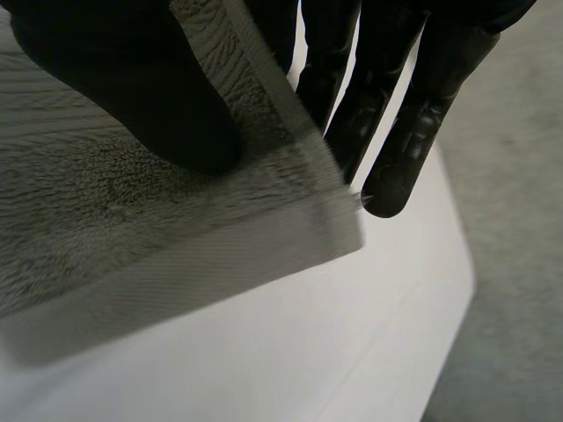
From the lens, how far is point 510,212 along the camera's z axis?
0.59 meters

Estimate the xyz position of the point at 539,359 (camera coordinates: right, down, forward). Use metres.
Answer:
(0.475, 0.275, 0.624)

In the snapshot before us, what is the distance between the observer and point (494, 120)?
1.852 feet

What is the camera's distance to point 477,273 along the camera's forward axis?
0.66 m

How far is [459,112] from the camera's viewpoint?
0.59 meters

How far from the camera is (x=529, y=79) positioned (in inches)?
20.52

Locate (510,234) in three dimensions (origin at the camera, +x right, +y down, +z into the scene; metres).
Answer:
(0.405, 0.046, 0.599)

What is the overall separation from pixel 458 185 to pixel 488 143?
3.39 inches

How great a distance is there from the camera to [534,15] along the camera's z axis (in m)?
0.50

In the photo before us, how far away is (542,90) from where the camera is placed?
1.691 ft

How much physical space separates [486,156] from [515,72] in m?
0.14

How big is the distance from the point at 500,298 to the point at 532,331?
76 millimetres

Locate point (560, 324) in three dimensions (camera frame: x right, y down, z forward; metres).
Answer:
(0.483, 0.200, 0.587)

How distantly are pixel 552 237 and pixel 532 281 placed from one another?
88mm

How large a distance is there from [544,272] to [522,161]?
195mm

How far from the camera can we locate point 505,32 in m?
0.52

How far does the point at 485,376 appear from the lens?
2.283 feet

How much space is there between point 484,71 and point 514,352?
0.52 m
